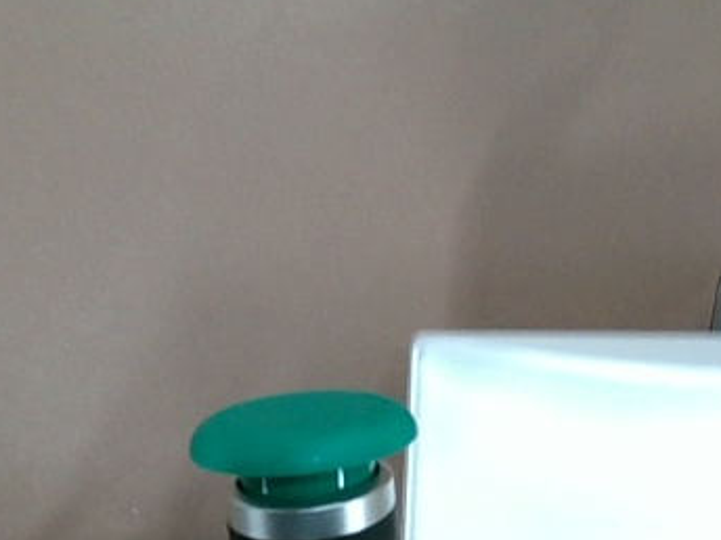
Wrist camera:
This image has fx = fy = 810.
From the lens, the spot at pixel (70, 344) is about 0.366m away.
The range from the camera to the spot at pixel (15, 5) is 0.337m.
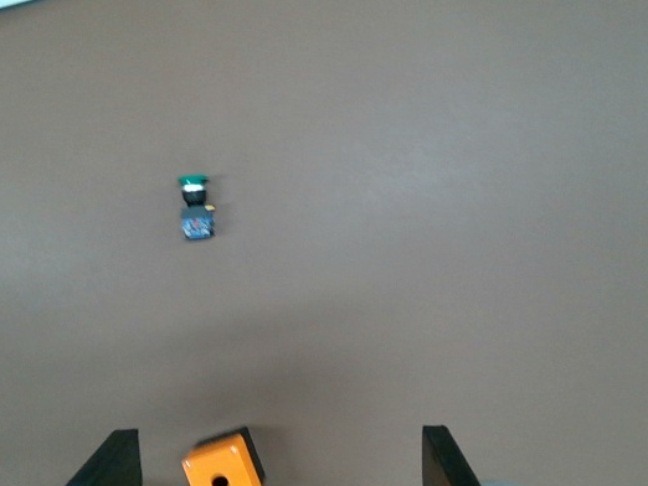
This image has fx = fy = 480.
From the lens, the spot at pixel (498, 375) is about 0.607m away.
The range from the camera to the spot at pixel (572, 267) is 0.598m.
